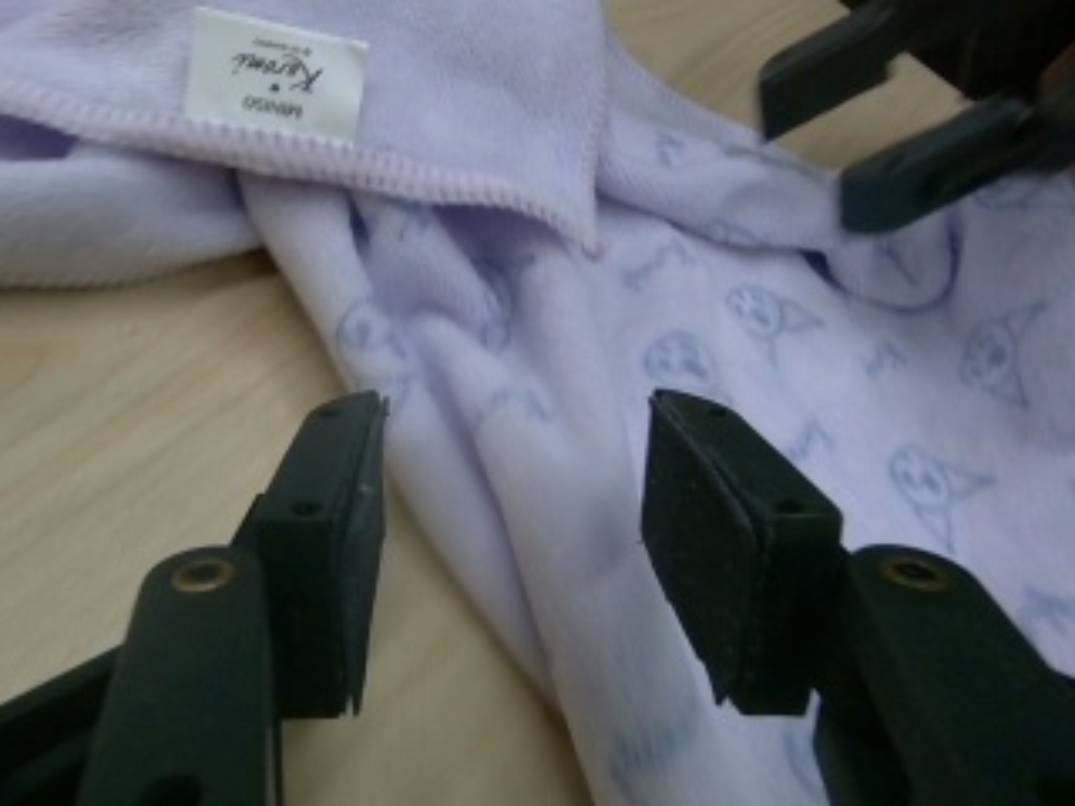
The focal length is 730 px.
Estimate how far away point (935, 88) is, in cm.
36.9
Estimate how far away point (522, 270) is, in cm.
15.0
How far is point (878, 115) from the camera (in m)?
0.33
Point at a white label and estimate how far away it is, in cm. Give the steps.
Location: (280, 68)
Edge pixels: (188, 61), (360, 93)
Span in the image = sqrt((360 - 188)**2 + (93 - 61)**2) = 175 px
True span ~ 3.4 cm
Distance = focal length * true span / span in the image = 730 * 3.4 / 175 = 14.2 cm
